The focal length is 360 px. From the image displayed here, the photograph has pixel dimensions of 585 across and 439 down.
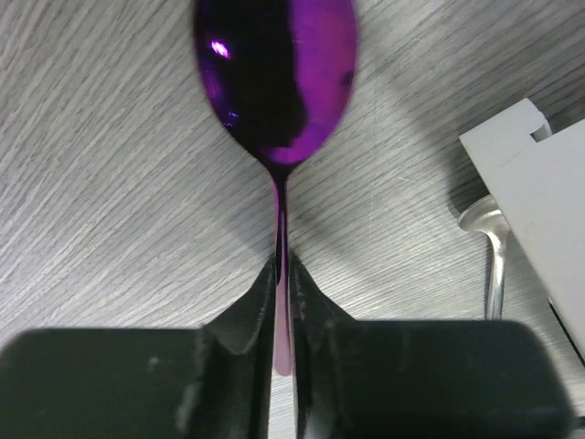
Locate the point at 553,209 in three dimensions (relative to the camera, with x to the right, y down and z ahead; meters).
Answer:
(0.053, -0.002, 0.073)

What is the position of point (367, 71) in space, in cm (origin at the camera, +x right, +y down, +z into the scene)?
(1.9, -3.9, 9.3)

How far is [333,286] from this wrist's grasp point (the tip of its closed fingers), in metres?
0.025

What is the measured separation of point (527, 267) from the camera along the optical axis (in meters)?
0.146

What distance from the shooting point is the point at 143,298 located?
0.556ft

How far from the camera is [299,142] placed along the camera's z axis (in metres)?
0.104

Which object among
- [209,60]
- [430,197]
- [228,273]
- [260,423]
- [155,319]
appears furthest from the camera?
[155,319]

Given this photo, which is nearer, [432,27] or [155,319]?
[432,27]

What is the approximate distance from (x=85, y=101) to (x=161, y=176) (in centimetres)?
3.0

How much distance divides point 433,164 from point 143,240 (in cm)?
11.0

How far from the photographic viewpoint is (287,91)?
0.094 m

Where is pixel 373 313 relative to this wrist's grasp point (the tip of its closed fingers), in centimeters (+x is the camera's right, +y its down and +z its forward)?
(4.2, 2.6, 2.3)

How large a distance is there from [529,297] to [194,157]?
155mm

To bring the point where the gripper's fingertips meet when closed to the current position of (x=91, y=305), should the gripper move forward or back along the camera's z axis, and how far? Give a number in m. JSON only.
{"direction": "forward", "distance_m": 0.026}

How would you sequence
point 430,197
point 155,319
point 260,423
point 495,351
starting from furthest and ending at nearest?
point 155,319, point 430,197, point 260,423, point 495,351

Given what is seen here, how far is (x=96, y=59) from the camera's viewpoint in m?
0.092

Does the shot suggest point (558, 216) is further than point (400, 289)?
No

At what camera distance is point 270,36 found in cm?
8.6

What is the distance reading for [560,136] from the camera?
0.267ft

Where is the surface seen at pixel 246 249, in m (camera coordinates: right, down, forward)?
(-0.019, 0.011, 0.143)

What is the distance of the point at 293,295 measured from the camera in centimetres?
10.6

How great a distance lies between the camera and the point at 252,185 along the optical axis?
0.393ft

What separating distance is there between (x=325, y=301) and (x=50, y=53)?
3.82 inches

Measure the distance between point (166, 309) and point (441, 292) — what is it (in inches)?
5.11

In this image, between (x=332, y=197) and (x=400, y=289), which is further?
(x=400, y=289)

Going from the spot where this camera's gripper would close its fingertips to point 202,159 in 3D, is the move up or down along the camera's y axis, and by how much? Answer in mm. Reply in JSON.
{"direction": "up", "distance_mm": 38}

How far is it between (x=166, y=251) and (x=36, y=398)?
0.119 meters
